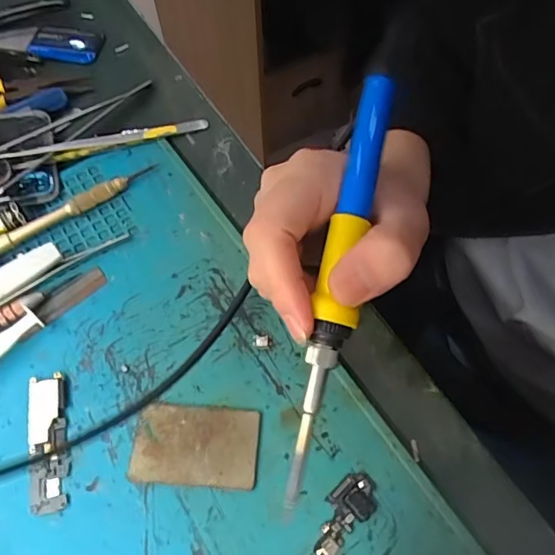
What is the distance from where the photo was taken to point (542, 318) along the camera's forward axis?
349 mm

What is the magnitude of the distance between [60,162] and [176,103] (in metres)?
0.088

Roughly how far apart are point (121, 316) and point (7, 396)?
6.8 centimetres

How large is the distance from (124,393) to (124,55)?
0.837 feet

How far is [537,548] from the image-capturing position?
22.3cm

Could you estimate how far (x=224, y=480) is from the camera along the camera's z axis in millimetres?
236

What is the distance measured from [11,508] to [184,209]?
18.0 cm

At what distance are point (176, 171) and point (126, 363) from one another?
12.7cm

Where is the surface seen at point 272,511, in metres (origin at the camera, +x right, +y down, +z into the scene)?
(-0.002, 0.109, 0.232)

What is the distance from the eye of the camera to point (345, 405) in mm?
251

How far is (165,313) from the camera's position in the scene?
0.277 meters

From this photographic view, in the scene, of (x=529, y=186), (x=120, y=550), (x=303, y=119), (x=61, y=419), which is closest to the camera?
(x=120, y=550)

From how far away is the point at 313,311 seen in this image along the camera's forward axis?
0.660 ft

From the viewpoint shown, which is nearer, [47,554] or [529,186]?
[47,554]

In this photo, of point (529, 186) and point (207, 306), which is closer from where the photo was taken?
point (207, 306)

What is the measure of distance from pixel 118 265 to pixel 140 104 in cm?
12.6

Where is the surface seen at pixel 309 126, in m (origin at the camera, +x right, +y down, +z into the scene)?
(0.081, -0.388, 1.281)

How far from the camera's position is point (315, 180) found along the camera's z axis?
0.209m

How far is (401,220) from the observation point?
0.684ft

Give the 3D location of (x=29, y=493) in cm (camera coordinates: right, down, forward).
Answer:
(-11.7, 10.2, 23.5)

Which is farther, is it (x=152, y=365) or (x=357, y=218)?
(x=152, y=365)

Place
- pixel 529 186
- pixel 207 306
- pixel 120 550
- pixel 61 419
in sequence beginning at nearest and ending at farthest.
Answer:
pixel 120 550, pixel 61 419, pixel 207 306, pixel 529 186

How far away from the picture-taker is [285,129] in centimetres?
125.5
